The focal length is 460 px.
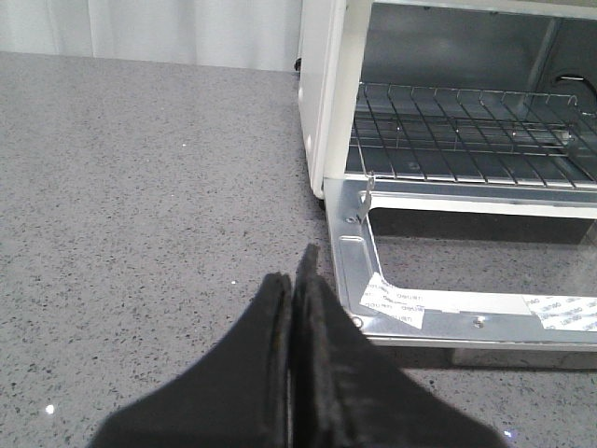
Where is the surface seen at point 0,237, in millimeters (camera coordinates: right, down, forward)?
(-229, 26, 354)

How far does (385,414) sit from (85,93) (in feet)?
2.063

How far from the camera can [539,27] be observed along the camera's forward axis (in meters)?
0.533

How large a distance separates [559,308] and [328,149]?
0.649ft

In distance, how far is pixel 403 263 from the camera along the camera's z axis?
1.205ft

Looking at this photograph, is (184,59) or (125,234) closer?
(125,234)

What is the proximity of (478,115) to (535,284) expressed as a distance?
0.835 ft

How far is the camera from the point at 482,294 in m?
0.297

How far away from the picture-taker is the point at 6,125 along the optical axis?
19.91 inches

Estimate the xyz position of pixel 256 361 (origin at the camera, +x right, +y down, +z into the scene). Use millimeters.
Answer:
(-7, 26, 74)

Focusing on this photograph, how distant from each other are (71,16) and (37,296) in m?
0.519

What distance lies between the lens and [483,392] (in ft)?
0.908

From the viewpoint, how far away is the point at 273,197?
0.432m

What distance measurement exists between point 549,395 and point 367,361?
0.262 meters

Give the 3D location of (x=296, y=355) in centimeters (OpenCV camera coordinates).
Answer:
(-0.1, 3.4, 10.3)

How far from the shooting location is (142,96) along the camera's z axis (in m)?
0.604

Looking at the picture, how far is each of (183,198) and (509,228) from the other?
0.981 ft

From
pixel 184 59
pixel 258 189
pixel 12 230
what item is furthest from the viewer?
pixel 184 59

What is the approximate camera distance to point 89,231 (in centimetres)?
36.9

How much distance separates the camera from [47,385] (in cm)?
25.7

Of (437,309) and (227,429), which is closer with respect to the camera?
(227,429)

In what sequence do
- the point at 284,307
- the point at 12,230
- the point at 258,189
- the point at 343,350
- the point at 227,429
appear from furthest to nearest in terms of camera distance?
1. the point at 258,189
2. the point at 12,230
3. the point at 284,307
4. the point at 343,350
5. the point at 227,429

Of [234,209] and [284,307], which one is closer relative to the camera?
[284,307]
